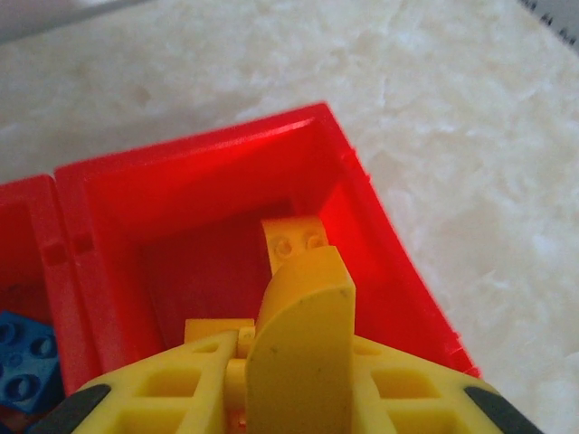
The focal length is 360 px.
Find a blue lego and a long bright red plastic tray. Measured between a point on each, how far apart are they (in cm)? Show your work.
Blue lego: at (31, 380), depth ≈ 14.0 cm
Long bright red plastic tray: at (161, 217), depth ≈ 18.3 cm
Difference across the image ≈ 7.5 cm
Depth difference = 18.3 - 14.0 = 4.3 cm
Total distance = √(difference across the image² + depth difference²) = √(7.5² + 4.3²) = 8.6 cm
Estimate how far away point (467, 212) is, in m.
0.248
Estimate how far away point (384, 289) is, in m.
0.152
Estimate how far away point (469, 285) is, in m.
0.228
